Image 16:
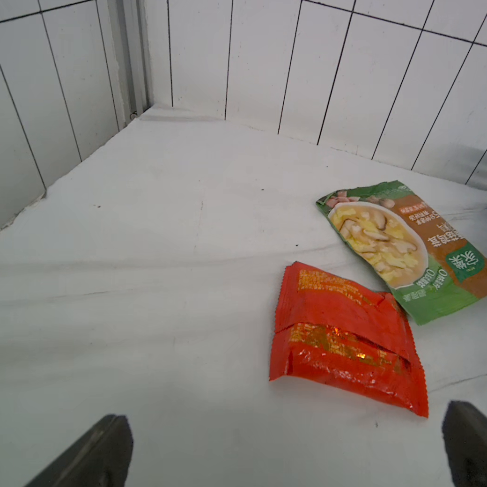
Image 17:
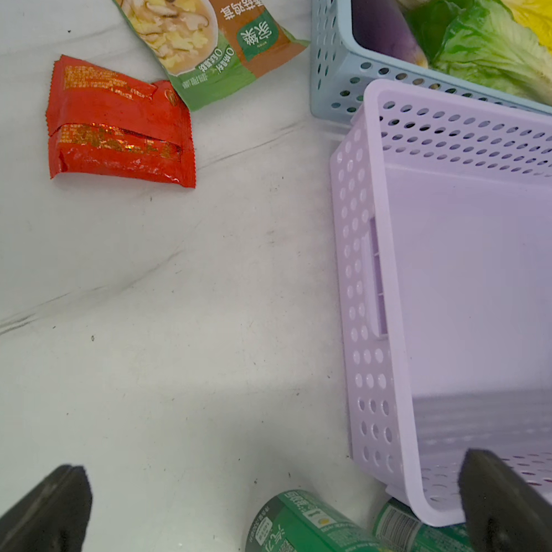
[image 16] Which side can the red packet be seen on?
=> Right.
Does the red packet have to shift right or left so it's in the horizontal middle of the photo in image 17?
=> Right.
